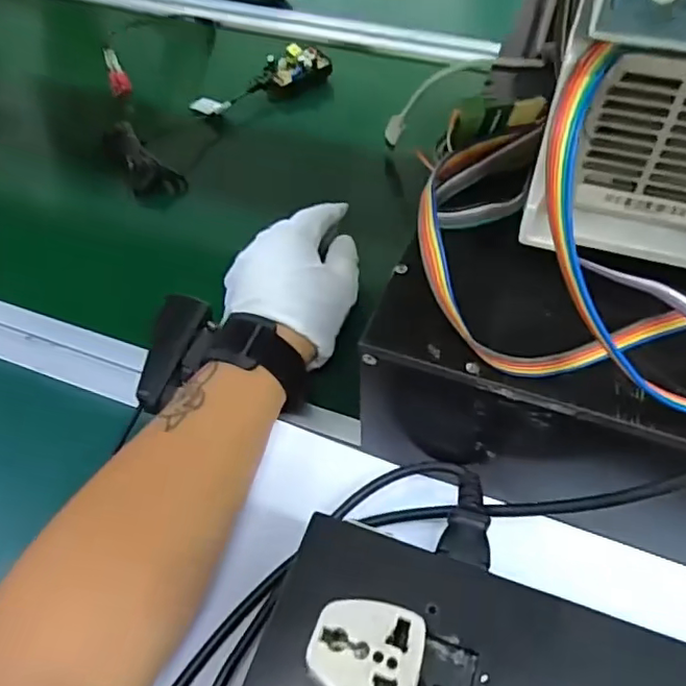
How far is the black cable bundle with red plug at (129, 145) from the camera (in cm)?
52.5
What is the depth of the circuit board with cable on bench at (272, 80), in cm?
55.1
